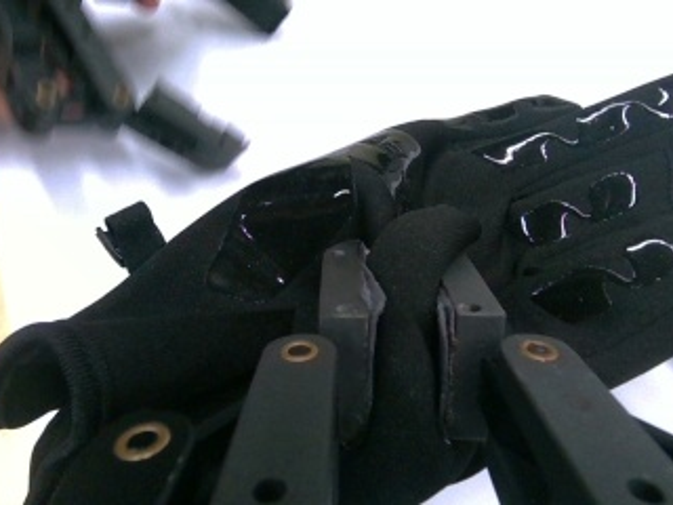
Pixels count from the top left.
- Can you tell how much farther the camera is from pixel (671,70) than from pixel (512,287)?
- 8.1 centimeters
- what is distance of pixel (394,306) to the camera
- 8.7 centimeters
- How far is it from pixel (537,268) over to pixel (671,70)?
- 15.5 centimeters
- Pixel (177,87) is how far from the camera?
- 22.1 centimeters
